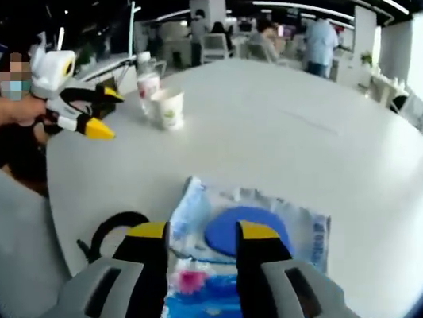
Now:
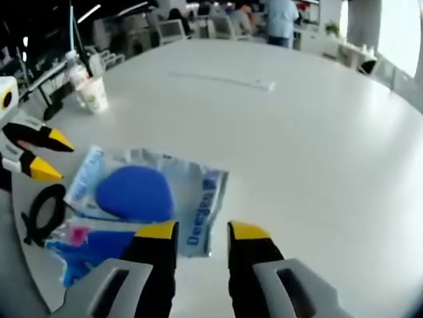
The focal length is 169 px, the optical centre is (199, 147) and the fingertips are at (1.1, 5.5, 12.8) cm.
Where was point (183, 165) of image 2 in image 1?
[294, 209]
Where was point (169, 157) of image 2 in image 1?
[281, 201]
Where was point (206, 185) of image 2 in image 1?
[316, 228]
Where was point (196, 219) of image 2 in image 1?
[314, 256]
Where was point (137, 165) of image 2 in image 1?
[250, 206]
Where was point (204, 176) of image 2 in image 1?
[313, 220]
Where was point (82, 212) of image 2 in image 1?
[190, 255]
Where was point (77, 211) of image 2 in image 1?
[181, 254]
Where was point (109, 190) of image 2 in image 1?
[223, 231]
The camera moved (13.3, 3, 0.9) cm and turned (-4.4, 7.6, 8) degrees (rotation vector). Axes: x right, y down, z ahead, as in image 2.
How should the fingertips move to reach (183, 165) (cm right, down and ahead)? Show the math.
Same point in image 1: (294, 209)
Lens distortion: too large to triangulate
Depth by eye ≈ 20.5 cm
Right of the camera = (x - centre x) * depth / focal length = (183 - 199) * 20.5 / 169 = -1.9 cm
Down from the camera = (y - centre y) * depth / focal length = (165 - 147) * 20.5 / 169 = 2.2 cm
Offset = (right, down, depth) - fingertips = (-1.9, 2.2, 20.5) - (1.1, 5.5, 12.8) = (-3.0, -3.3, 7.7) cm
Between the fingers? no
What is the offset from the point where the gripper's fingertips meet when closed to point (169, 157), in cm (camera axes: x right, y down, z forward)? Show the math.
Same point in image 1: (281, 201)
Lens distortion: too large to triangulate
Depth by eye ≈ 21.5 cm
Right of the camera = (x - centre x) * depth / focal length = (169 - 199) * 21.5 / 169 = -3.8 cm
Down from the camera = (y - centre y) * depth / focal length = (157 - 147) * 21.5 / 169 = 1.3 cm
Offset = (right, down, depth) - fingertips = (-3.8, 1.3, 21.5) - (1.1, 5.5, 12.8) = (-4.9, -4.2, 8.7) cm
Between the fingers? no
